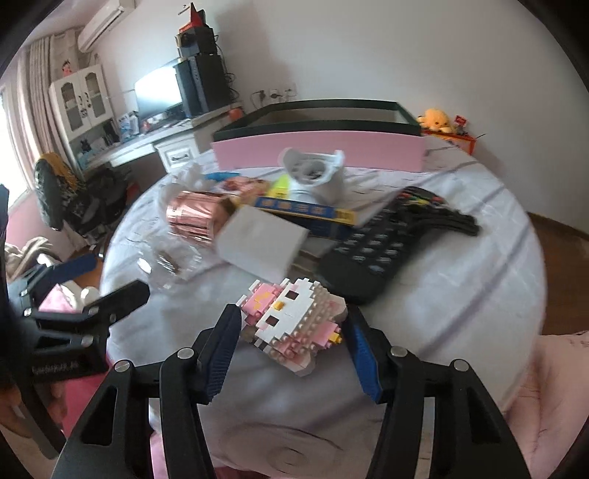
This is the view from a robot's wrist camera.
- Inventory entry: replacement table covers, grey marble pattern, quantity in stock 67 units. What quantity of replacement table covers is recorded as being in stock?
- 67 units
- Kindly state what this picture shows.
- The picture shows a cluttered round table in a room, with black mechanical fingers and a pink and white block in the foreground.
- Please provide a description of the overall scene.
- A round table with a grey, marble-patterned surface carries an assortment of small objects, including a black remote control and a pink and black box. A pink and white block made of interlocking pieces is in the foreground, near black mechanical fingers. A desk with a monitor and a white cabinet are visible in the background.
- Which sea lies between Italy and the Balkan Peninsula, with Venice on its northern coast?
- The Adriatic Sea lies between Italy and the Balkan Peninsula.
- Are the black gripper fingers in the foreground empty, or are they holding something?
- Holding something
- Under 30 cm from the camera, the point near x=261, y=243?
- yes
